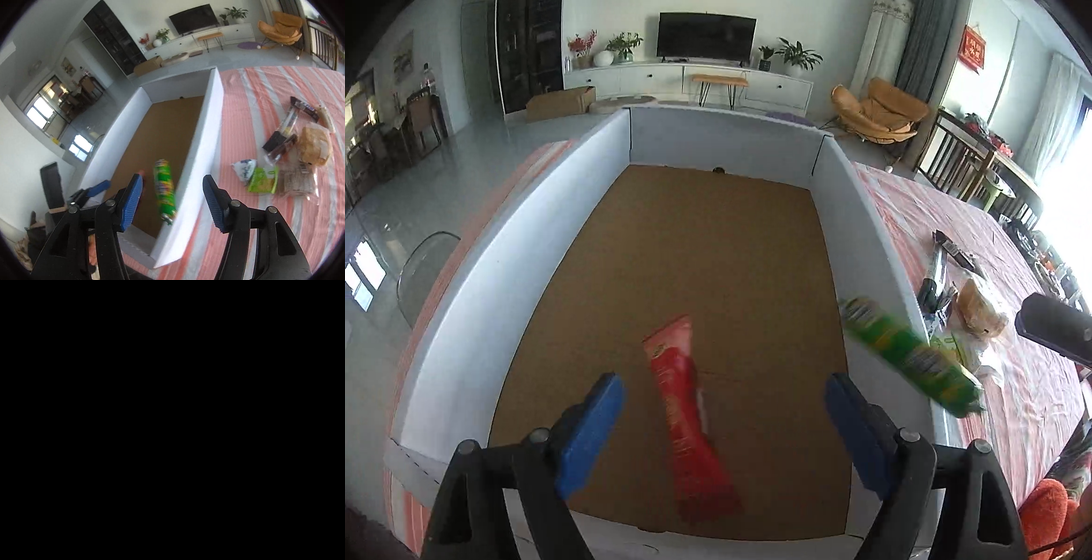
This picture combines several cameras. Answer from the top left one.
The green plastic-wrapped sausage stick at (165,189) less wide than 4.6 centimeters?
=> yes
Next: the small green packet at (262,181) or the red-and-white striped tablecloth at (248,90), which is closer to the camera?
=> small green packet
